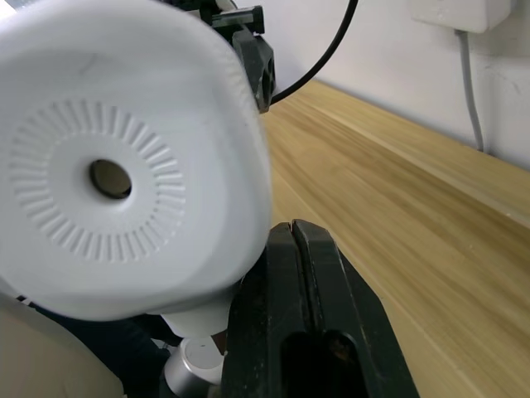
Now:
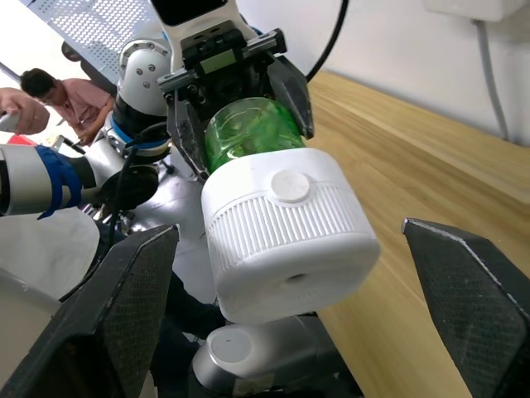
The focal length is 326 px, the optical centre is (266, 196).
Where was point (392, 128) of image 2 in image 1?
[373, 136]
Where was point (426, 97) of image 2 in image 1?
[407, 107]
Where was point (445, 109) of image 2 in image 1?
[425, 120]
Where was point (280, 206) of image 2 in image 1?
moved
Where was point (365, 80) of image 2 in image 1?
[348, 88]
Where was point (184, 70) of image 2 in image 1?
moved
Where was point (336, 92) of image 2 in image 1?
[319, 99]
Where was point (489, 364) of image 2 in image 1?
on the gripper
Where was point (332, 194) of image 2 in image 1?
moved
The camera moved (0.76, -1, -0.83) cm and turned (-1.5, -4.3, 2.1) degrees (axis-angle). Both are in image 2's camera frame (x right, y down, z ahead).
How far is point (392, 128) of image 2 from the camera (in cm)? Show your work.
Same point in image 1: (373, 136)
Lens distortion: small
Corrected for the turn = (373, 136) rotated by (1.5, 4.3, -2.1) degrees = (399, 121)
Shift in x = 399 - 392 = 7 px, too small to triangulate
Depth ≈ 52.1 cm
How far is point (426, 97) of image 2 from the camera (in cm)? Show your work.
Same point in image 1: (407, 107)
Lens distortion: small
Corrected for the turn = (407, 107) rotated by (1.5, 4.3, -2.1) degrees = (435, 89)
Shift in x = 435 - 426 = 9 px, too small to triangulate
Depth ≈ 50.2 cm
